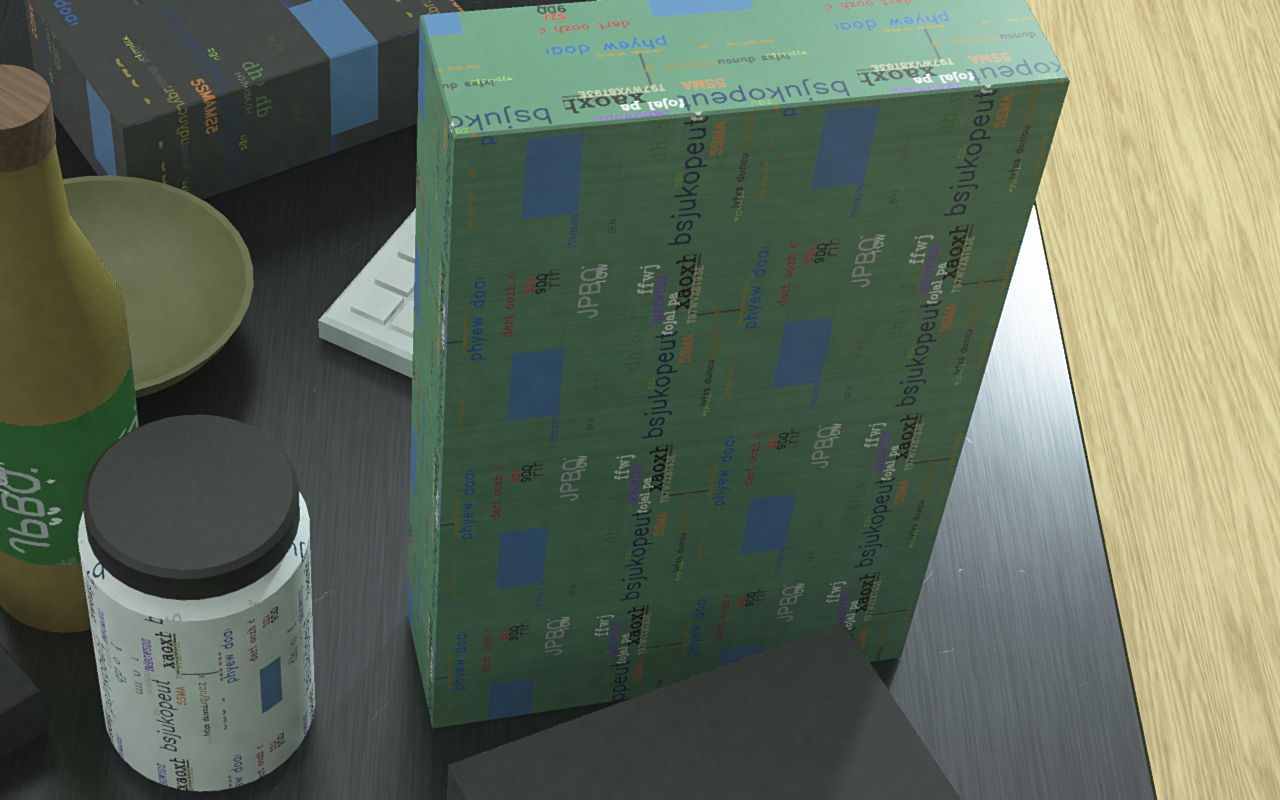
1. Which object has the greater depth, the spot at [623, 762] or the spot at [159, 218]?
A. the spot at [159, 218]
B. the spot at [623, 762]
A
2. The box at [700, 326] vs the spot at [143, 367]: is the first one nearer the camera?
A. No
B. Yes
B
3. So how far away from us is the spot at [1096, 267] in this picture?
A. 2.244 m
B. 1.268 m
A
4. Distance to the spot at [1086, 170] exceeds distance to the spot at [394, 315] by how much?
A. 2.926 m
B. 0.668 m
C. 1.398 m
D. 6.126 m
C
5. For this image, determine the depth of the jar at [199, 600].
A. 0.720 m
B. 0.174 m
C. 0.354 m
A
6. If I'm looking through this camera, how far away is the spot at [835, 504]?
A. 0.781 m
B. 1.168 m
A
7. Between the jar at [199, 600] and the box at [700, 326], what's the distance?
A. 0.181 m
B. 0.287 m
A
